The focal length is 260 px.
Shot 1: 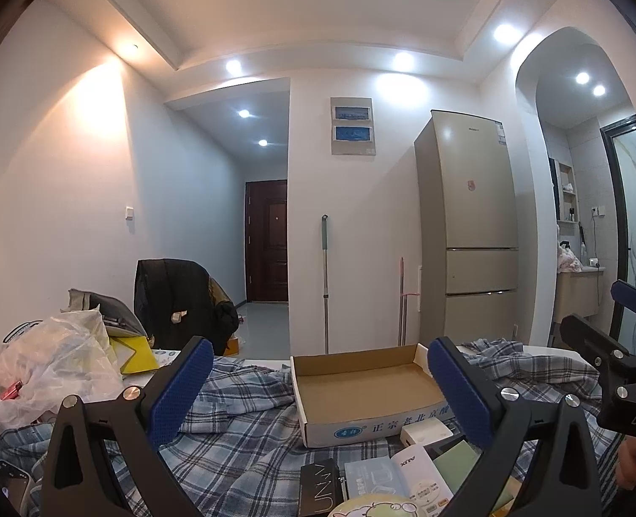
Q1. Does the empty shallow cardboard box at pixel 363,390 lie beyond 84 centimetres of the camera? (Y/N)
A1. N

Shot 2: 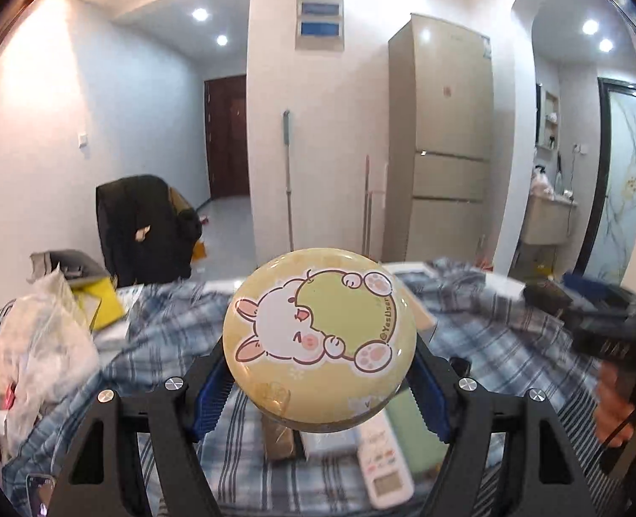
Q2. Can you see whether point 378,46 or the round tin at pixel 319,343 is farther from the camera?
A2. point 378,46

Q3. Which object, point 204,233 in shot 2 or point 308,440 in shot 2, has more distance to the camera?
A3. The farther one is point 204,233 in shot 2.

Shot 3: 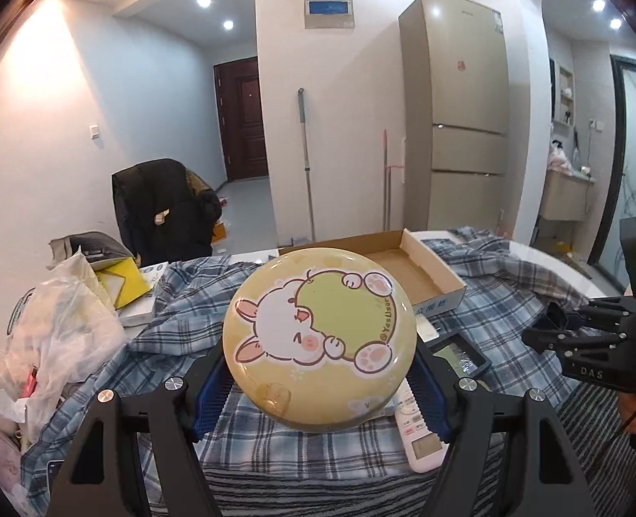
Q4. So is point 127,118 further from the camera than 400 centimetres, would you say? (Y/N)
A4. N

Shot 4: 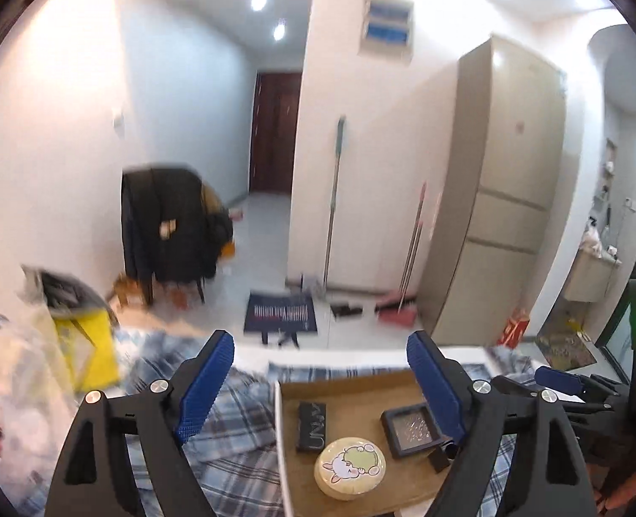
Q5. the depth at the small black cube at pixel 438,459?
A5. I'd say 21 centimetres.

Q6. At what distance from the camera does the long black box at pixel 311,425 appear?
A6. I'd say 26 centimetres.

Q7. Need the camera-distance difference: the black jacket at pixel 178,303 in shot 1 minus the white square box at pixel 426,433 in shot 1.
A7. Around 110 centimetres deeper.

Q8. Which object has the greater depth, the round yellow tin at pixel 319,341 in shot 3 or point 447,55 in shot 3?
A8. Point 447,55 in shot 3 is further away.

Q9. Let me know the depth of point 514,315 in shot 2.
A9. It's roughly 34 centimetres from the lens.

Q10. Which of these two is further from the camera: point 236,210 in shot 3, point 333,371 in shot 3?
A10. That's point 236,210 in shot 3.

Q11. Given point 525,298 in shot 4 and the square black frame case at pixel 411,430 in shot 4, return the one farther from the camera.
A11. point 525,298 in shot 4

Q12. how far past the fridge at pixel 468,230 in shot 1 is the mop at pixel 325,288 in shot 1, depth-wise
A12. Something like 53 centimetres.

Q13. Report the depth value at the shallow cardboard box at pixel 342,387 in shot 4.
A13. It's roughly 31 centimetres from the lens.

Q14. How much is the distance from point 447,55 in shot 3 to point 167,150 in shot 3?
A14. Roughly 269 centimetres in a straight line.

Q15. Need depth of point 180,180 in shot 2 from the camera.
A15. About 300 centimetres from the camera.

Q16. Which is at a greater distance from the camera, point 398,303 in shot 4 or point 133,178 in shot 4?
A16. Looks like point 398,303 in shot 4.

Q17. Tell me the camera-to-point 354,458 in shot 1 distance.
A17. Looks like 21 centimetres.

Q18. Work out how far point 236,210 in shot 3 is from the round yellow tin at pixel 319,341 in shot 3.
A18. It comes to 311 centimetres.

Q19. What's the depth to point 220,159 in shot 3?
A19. Approximately 387 centimetres.

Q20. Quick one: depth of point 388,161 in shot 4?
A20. 143 centimetres from the camera.

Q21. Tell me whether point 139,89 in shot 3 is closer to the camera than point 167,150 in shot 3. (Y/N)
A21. Y

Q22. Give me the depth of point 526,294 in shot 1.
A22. It's 137 centimetres away.

